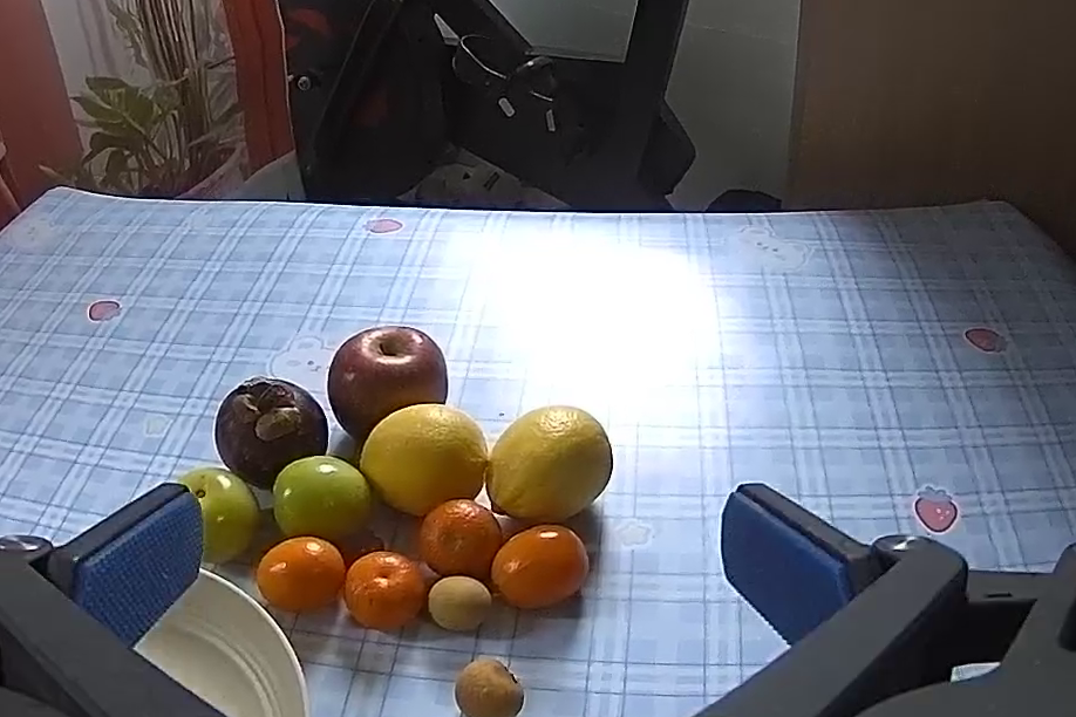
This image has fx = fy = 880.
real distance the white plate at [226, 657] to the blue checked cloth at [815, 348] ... 38.0 centimeters.
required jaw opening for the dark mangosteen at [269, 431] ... 5.8 centimeters.
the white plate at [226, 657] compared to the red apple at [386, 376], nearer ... The white plate.
